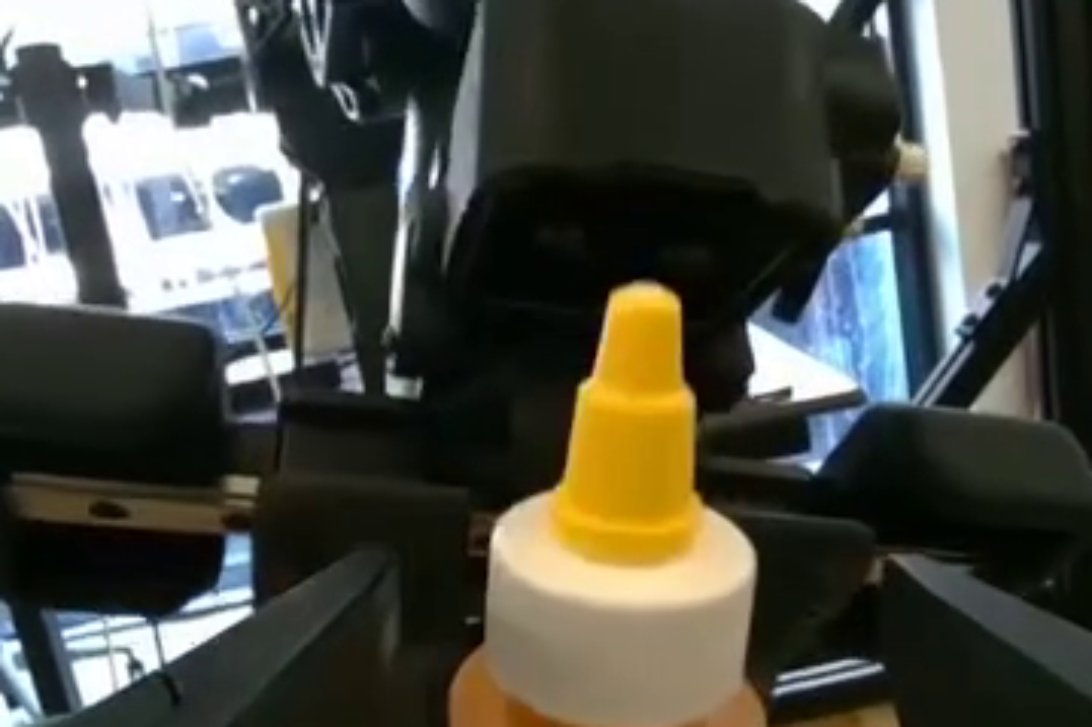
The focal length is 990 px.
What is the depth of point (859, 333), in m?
3.389
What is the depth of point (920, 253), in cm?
327.8
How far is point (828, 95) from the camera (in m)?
0.132
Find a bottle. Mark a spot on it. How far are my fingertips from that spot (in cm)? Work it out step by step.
Where the fingertips would meet: pixel (635, 595), depth ≈ 11.0 cm
Bottle: pixel (606, 716), depth ≈ 9.4 cm
Ahead = object depth - fingertip depth = 9.4 - 11.0 = -1.6 cm
Right of the fingertips ≈ -0.4 cm
Down from the fingertips ≈ 0.9 cm
Straight-line distance = √(ahead² + right² + down²) = √((-1.6)² + (-0.4)² + 0.9²) = 1.9 cm
